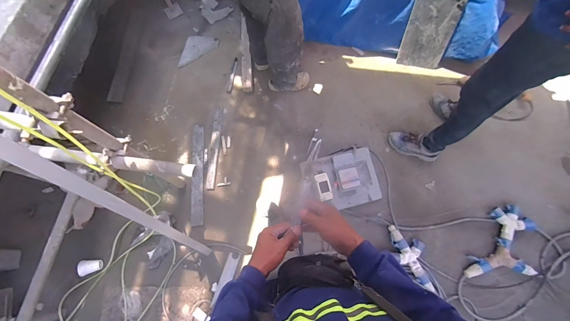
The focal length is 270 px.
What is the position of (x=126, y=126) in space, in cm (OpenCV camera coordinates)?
(-100.6, -21.5, 169.8)

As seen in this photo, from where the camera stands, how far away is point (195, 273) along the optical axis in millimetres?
1407

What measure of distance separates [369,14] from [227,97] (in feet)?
3.329

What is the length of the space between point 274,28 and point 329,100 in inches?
25.05

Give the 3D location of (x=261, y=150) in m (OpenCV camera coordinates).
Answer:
(-0.144, -0.062, 1.622)

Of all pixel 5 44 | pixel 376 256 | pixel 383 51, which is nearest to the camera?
pixel 376 256

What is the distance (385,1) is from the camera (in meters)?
1.564

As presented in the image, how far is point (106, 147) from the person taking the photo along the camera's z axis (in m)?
0.933

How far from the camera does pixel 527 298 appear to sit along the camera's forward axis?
133.9 cm

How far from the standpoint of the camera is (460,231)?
56.27 inches

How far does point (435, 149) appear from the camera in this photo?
56.59 inches

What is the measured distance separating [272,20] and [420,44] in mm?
1008

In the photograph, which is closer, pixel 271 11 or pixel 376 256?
pixel 376 256

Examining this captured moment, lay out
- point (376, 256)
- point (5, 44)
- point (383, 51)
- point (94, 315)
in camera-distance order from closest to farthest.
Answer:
point (376, 256), point (5, 44), point (94, 315), point (383, 51)

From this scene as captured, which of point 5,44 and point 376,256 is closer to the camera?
point 376,256

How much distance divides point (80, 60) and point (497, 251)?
2.730 meters

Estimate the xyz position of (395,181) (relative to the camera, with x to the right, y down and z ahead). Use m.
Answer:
(0.631, 0.118, 1.528)

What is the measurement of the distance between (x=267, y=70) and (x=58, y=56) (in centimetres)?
106.9

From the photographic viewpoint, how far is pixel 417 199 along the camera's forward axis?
4.955 feet

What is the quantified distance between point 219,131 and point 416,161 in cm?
119.0

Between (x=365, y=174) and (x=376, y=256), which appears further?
(x=365, y=174)

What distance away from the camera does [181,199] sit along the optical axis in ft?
5.109

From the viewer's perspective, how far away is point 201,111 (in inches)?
67.89
